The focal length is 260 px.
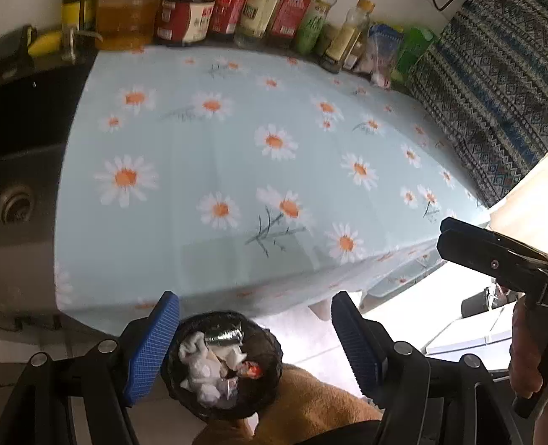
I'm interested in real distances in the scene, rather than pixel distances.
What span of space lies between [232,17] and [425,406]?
55.8 centimetres

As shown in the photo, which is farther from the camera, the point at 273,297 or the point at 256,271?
the point at 273,297

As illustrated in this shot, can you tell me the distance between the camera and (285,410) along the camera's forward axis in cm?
36.4

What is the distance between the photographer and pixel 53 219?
17.8 centimetres

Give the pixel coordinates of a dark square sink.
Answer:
[4, 185]

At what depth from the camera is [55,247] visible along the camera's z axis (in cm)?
16.8

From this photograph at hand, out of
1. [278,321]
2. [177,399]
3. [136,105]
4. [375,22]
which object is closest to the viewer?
[136,105]

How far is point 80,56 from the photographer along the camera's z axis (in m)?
0.284

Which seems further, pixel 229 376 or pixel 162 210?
pixel 229 376

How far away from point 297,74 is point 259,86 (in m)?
0.118

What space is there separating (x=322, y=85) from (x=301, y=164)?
0.245m

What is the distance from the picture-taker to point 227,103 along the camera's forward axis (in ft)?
1.078

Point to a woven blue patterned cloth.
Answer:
(508, 76)

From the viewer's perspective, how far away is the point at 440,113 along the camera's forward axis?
2.044 ft

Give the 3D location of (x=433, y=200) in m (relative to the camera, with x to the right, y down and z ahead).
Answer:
(0.298, -0.042, 0.416)

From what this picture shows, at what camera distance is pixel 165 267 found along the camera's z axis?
0.668 ft

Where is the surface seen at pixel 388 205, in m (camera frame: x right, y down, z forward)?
(0.166, -0.025, 0.350)

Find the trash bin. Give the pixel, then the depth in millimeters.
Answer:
(225, 365), 542 millimeters

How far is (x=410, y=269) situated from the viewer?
27.67 inches

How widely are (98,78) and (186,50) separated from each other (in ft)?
0.554
